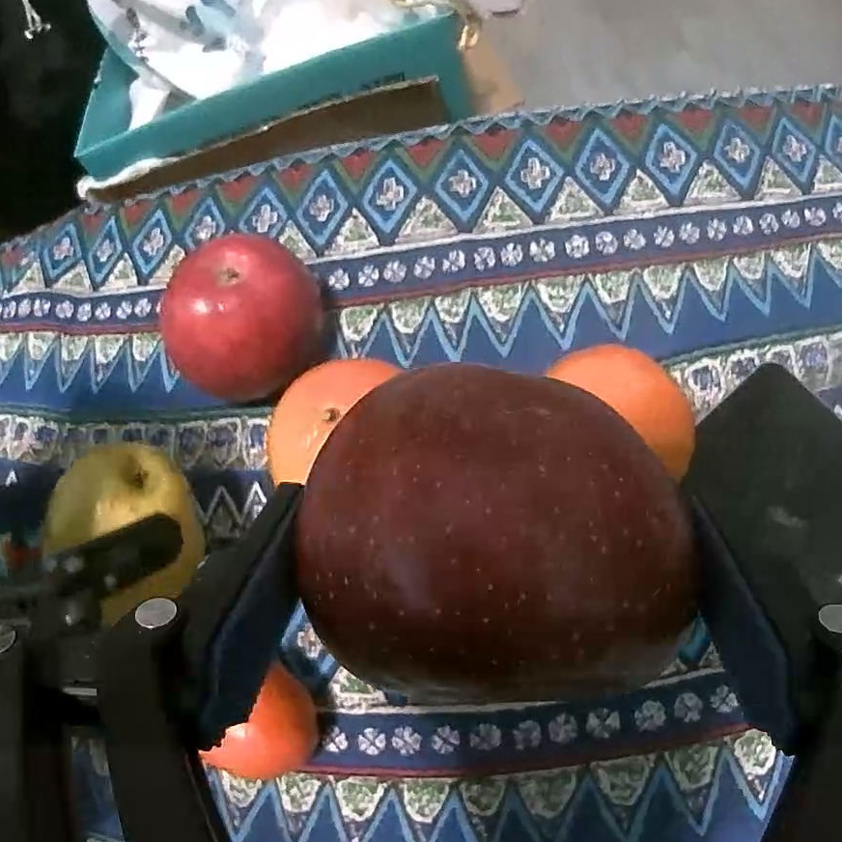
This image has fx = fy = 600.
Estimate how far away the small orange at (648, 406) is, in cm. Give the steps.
Physical span ≈ 5.0 cm
Endpoints: (580, 351), (693, 443)
Apparent span = √((693 − 580)² + (443 − 351)²) = 146 px
Distance from the camera = focal length × physical span ÷ apparent span = 600 × 5.0 ÷ 146 = 20.5 cm
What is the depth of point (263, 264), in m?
0.227
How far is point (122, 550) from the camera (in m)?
0.144
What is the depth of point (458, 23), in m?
0.432
